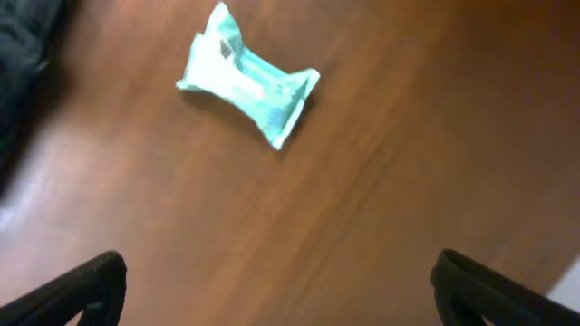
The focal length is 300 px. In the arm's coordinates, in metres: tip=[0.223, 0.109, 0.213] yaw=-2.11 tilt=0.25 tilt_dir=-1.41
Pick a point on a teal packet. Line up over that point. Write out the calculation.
Teal packet: pixel (228, 72)
Spot straight below the gripper: (249, 131)
Offset right in the image ≈ -0.018 m
Offset up in the image ≈ 0.061 m
Image right, in the arm's axes = (cos(yaw), sin(yaw)) = (cos(-2.11), sin(-2.11)) = (-0.513, -0.858)
Image up, in the arm's axes = (-sin(yaw), cos(yaw)) = (0.858, -0.513)
Move = offset right * image right + offset up * image up = -0.018 * (-0.513, -0.858) + 0.061 * (0.858, -0.513) = (0.062, -0.016) m
Target = tip + move = (0.223, 0.109) + (0.062, -0.016) = (0.285, 0.093) m
Length of the move = sqrt(0.062^2 + (-0.016)^2) = 0.064 m
Lined up to begin with (within 0.02 m)? 0.064 >= 0.02, so no
